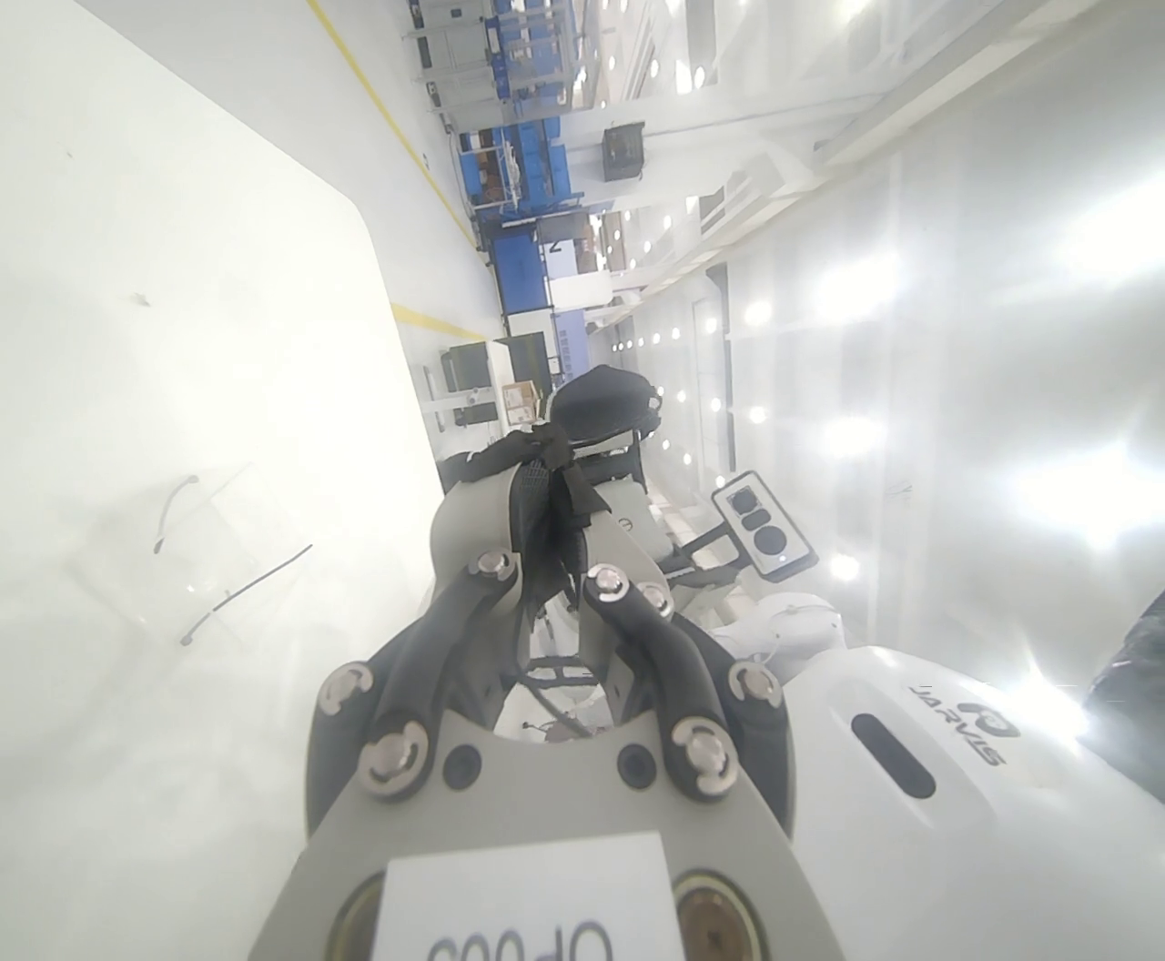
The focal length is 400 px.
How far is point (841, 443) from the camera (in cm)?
457.3
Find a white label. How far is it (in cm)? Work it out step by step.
Location: (596, 899)
Edges: (382, 896), (672, 896)
Size in pixels = 672 - 382 = 290 px
Actual size ~ 3.5 cm
Depth = focal length * actual size / size in pixels = 400 * 3.5 / 290 = 4.8 cm
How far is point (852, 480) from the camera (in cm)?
451.7
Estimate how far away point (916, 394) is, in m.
3.743
